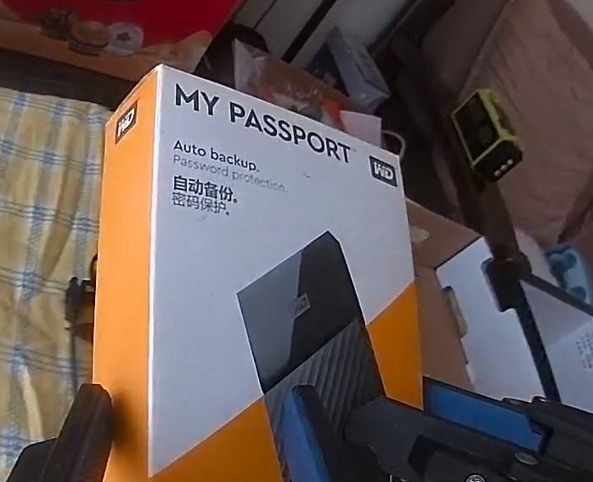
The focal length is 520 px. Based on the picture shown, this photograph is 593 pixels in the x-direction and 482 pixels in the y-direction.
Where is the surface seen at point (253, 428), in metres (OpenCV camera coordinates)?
(-0.009, 0.045, 0.121)

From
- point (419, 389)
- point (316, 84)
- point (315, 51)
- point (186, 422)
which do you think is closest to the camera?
point (186, 422)

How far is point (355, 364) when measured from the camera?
0.15m

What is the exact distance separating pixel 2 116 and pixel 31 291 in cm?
13.5

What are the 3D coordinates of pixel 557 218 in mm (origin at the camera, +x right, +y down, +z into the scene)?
(677, -63, 1233)

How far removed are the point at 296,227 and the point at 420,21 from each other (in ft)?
3.80

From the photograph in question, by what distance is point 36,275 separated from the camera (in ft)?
0.86

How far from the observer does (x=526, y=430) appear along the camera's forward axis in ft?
0.54

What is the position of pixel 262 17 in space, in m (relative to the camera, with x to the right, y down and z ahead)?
(-0.062, -0.505, 1.113)

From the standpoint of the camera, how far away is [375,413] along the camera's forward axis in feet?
0.46

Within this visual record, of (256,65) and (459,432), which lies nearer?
(459,432)

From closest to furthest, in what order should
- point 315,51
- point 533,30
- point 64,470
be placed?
1. point 64,470
2. point 533,30
3. point 315,51

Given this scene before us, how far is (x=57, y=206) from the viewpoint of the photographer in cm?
29.4

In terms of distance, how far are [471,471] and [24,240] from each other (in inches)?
10.12

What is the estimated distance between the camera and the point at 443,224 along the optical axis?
45.4 centimetres

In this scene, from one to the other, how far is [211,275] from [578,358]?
0.77 meters

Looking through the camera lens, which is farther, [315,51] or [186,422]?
[315,51]

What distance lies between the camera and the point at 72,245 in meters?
0.29

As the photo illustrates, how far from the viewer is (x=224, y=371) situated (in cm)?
12.0

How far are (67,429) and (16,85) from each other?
24.36 inches

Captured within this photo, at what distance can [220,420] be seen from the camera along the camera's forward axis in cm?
11.6

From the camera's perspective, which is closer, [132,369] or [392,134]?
[132,369]

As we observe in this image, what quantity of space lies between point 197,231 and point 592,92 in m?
1.32
